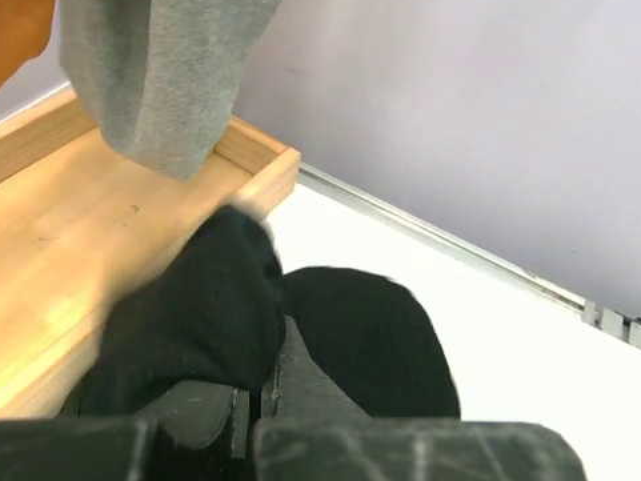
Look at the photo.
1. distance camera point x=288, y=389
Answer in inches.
The depth is 3.5 inches.
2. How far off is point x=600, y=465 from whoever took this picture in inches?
The depth is 16.6 inches.
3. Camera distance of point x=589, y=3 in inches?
That's 16.6 inches.
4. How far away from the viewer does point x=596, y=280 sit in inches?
It's 22.2 inches away.
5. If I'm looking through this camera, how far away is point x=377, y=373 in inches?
Maybe 6.2 inches.
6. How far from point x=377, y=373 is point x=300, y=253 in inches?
~13.9 inches
